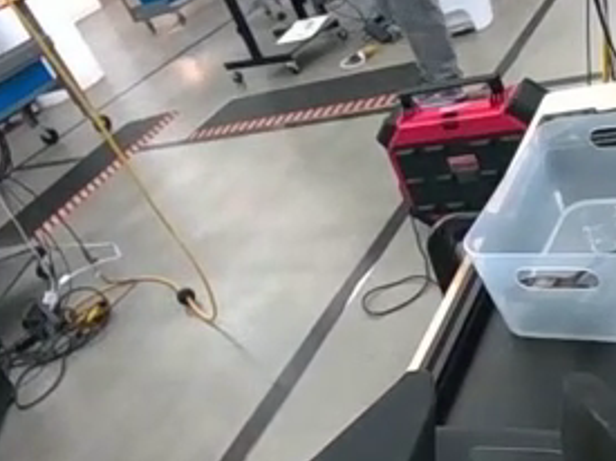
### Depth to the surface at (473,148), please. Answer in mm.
About 2028 millimetres from the camera.

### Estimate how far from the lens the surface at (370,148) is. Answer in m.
The camera is 3.043 metres from the surface at (370,148).

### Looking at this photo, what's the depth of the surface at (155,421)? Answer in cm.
209.9 centimetres.

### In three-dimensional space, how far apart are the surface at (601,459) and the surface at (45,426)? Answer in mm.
Best guess: 2468 millimetres.

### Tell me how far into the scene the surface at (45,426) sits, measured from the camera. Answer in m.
That's 2.335 metres.

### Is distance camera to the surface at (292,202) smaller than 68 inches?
No

